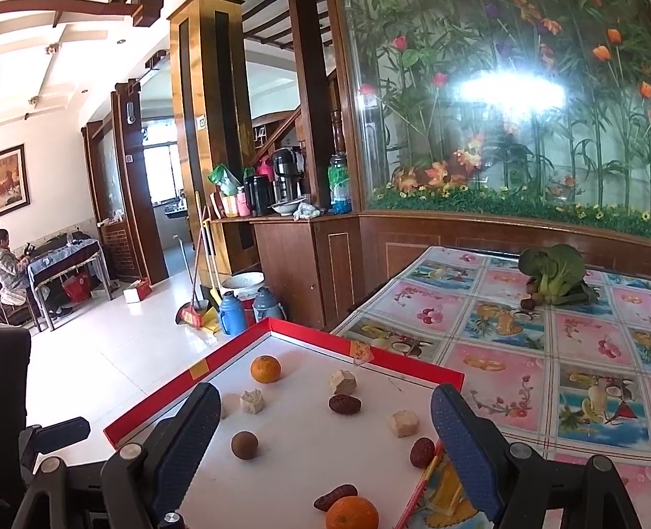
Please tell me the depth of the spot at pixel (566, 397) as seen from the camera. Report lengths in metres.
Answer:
0.236
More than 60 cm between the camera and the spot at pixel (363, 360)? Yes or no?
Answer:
no
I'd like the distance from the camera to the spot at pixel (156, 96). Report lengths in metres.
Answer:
3.677
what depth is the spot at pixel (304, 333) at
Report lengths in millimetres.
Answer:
370
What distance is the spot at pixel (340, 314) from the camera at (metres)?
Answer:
1.687
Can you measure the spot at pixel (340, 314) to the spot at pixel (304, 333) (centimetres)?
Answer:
133.4
